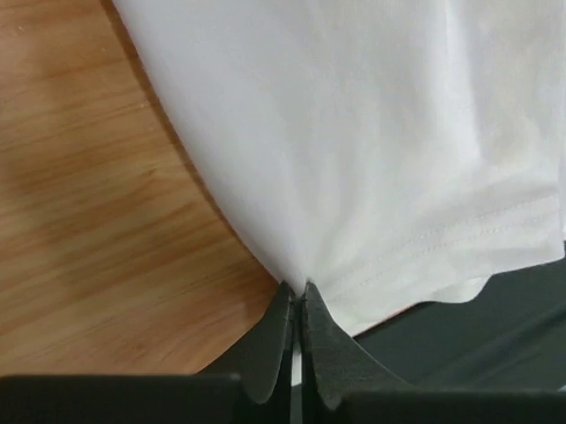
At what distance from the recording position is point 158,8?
10.0 centimetres

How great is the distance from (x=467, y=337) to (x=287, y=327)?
0.127 m

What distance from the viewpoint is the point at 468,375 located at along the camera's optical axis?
21.0cm

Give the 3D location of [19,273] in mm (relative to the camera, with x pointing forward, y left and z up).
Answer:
(113, 65, -15)

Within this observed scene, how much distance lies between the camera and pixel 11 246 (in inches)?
4.34

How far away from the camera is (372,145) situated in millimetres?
138

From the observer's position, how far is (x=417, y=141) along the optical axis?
142 mm

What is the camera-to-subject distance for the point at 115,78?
0.105m

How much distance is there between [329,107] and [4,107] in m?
0.078

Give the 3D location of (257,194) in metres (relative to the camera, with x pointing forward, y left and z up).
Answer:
(0.129, 0.007, 0.005)

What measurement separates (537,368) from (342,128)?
0.634 feet

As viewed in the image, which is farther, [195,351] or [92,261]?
[195,351]

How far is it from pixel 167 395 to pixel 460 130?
13.9 centimetres

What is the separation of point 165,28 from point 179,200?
0.042 metres

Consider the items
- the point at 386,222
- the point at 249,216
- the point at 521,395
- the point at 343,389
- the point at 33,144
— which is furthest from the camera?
the point at 386,222

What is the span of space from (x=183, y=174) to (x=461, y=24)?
0.094m

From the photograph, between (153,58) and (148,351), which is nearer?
(153,58)

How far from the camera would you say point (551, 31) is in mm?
150

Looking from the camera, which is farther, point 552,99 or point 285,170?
point 552,99

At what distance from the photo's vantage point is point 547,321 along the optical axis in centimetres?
22.1

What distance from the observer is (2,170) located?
0.339ft

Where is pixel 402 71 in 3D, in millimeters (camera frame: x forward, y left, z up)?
(131, -34, 40)

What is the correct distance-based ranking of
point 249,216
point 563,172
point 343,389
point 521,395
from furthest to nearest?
point 563,172, point 249,216, point 343,389, point 521,395
